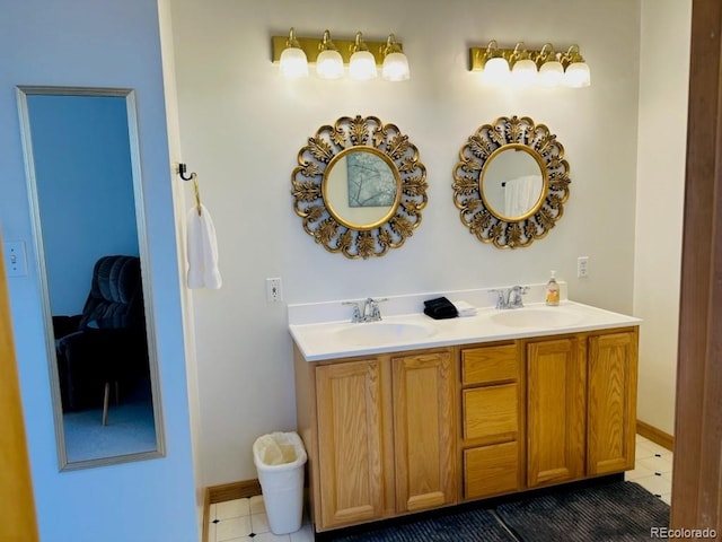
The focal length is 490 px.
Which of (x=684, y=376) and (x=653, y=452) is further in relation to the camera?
(x=653, y=452)

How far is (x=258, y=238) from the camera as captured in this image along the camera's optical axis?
8.19 feet

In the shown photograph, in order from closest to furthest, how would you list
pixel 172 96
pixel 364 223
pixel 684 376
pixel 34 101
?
1. pixel 684 376
2. pixel 34 101
3. pixel 172 96
4. pixel 364 223

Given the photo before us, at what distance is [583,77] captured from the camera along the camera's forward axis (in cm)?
269

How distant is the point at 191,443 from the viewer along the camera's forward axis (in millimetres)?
1917

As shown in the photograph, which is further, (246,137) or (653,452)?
(653,452)

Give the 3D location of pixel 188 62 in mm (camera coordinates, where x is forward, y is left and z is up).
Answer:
(2322, 814, 985)

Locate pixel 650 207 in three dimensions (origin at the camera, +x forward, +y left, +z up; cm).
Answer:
(294, -173, 38)

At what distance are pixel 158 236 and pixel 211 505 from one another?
1.53 m

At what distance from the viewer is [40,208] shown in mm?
1689

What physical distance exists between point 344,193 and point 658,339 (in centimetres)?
206

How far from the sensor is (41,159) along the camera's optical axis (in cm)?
168

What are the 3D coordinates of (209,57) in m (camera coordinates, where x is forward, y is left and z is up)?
(2.35, 0.72, 1.02)

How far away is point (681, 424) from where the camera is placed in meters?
0.55

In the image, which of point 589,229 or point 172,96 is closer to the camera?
point 172,96

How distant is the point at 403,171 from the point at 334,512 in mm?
1694

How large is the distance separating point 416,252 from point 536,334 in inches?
30.2

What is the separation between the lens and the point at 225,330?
251 centimetres

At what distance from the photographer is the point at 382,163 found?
261cm

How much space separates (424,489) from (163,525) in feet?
3.69

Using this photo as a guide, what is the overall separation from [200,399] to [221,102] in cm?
148

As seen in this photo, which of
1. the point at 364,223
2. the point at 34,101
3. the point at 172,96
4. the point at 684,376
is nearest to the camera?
the point at 684,376

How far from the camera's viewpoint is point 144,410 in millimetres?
1861
